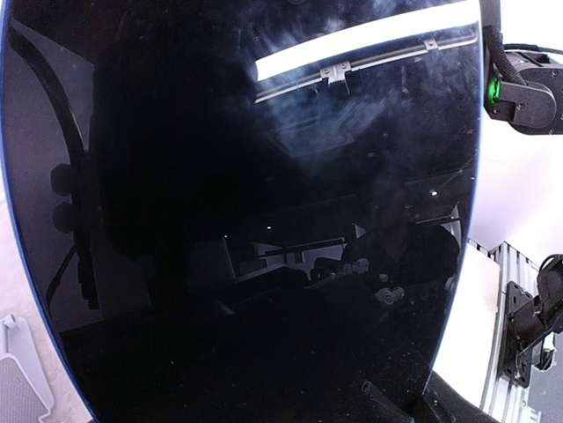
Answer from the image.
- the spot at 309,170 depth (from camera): 0.043 meters
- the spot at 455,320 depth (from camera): 0.384 meters
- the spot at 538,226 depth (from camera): 0.484 meters
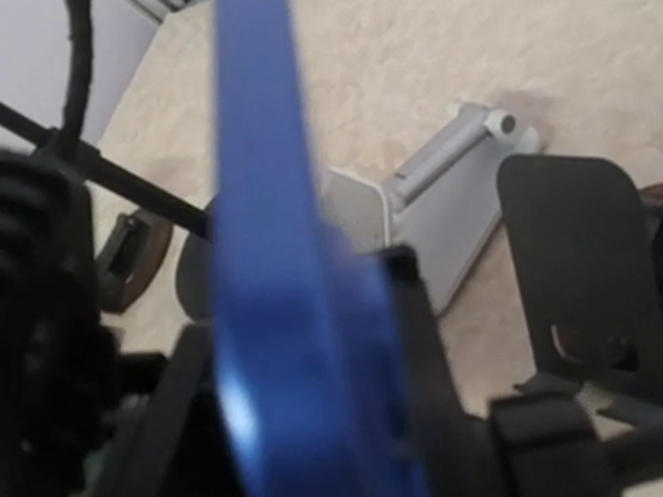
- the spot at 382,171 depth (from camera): 0.530 meters
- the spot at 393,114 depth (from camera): 0.552 meters
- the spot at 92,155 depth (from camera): 0.521 meters
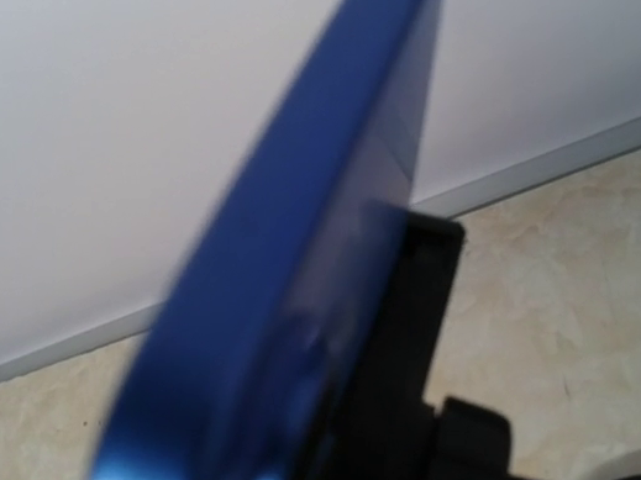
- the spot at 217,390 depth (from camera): 0.042 meters
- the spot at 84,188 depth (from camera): 0.386 meters
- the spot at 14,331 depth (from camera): 0.519 meters
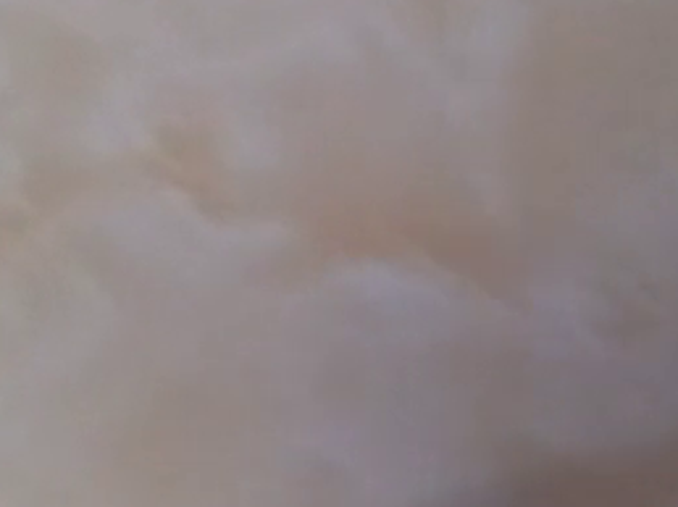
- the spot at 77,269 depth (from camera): 0.182 meters
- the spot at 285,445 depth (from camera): 0.168 meters
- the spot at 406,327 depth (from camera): 0.169 meters
